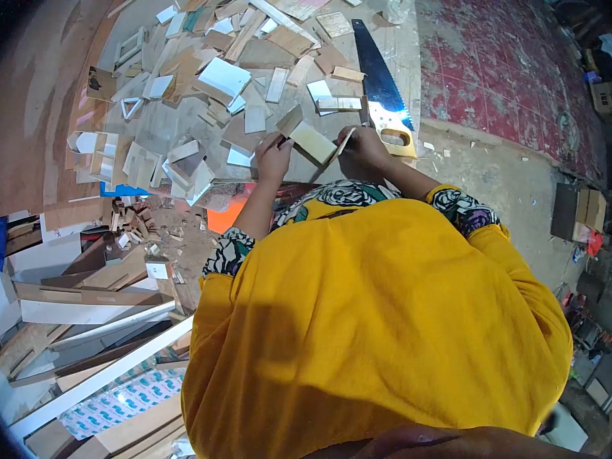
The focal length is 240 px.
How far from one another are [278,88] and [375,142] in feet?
0.855

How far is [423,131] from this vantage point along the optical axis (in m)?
1.130

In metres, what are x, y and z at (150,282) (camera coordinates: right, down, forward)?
(-1.076, 0.349, 1.330)

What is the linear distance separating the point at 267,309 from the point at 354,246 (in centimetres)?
10.2

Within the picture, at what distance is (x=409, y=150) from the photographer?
0.485 meters

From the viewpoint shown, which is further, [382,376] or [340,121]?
[340,121]

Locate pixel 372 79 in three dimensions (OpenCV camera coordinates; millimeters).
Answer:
(153, -359, 462)

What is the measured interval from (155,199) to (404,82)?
154.9cm

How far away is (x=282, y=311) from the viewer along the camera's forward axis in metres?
0.198

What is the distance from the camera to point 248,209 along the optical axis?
0.421 meters

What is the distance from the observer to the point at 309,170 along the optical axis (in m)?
0.526

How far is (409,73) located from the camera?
45.7 cm

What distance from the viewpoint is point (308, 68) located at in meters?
0.469

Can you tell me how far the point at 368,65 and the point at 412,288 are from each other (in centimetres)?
53.7

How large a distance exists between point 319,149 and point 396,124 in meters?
0.190

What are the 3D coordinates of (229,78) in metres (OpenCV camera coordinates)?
(-0.188, -0.365, 0.464)

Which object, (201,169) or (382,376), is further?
(201,169)

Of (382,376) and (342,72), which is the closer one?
(382,376)

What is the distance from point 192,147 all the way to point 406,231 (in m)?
0.497

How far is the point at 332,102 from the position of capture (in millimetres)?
480

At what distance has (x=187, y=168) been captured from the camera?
50.6 cm
